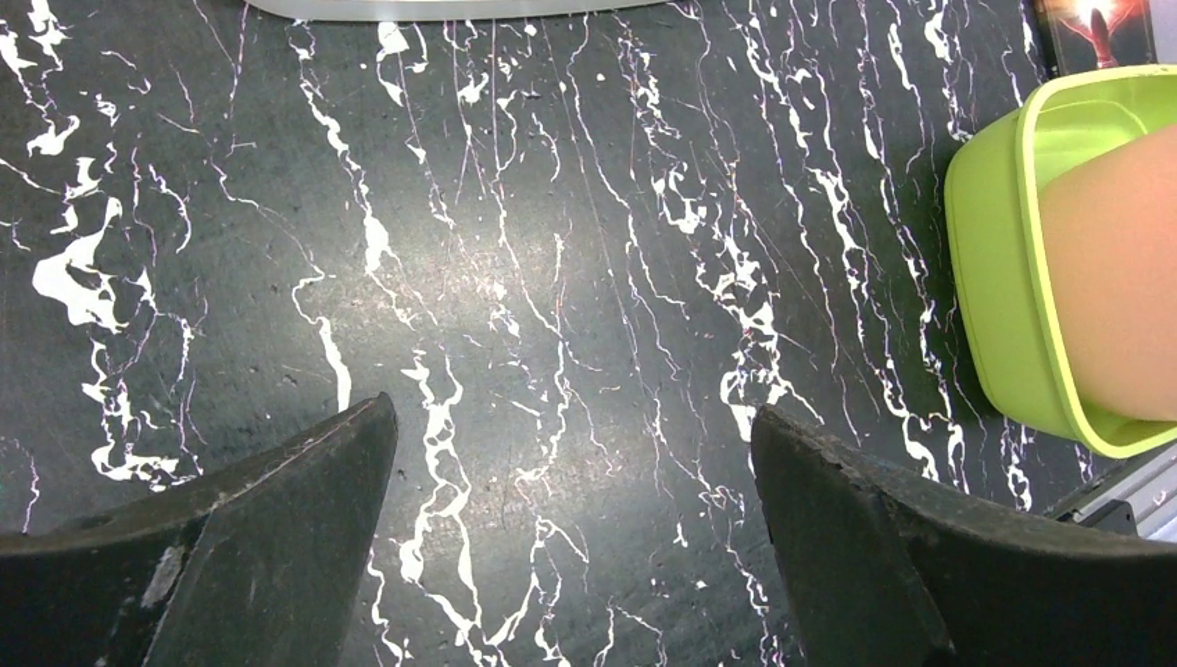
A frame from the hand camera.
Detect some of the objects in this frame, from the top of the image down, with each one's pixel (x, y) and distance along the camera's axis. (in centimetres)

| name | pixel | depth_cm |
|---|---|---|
| green plastic container | [994, 182] | 41.8 |
| orange rounded object | [1109, 223] | 39.3 |

